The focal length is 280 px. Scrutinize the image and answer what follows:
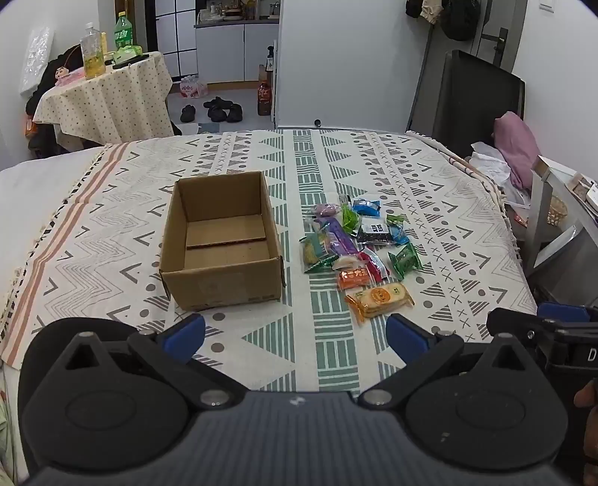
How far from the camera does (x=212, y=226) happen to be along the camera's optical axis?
481 millimetres

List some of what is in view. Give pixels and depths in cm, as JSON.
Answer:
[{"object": "dark chair", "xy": [470, 101], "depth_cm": 70.0}, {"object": "orange cracker pack", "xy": [381, 299], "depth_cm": 38.3}, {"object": "bedspread", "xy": [429, 194], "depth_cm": 60.1}]

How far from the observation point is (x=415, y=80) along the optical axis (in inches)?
57.38

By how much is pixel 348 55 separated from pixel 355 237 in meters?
1.436

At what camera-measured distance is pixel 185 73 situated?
103.26 inches

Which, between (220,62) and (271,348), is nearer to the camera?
(271,348)

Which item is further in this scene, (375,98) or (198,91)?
(198,91)

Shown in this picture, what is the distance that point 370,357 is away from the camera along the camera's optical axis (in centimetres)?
34.8

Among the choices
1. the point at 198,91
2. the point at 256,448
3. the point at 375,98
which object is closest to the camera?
the point at 256,448

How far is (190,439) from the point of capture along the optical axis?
43 millimetres

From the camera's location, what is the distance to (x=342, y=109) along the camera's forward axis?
163.1 cm

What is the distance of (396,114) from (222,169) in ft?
4.944

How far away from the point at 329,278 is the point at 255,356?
0.547ft

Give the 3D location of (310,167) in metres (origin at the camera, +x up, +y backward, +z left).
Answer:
(0.197, -0.657, -0.034)

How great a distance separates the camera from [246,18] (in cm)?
208.2

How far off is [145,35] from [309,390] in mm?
3666

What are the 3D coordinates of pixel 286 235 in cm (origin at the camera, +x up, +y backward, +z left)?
(2.3, -48.5, 1.8)

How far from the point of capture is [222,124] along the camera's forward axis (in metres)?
1.834
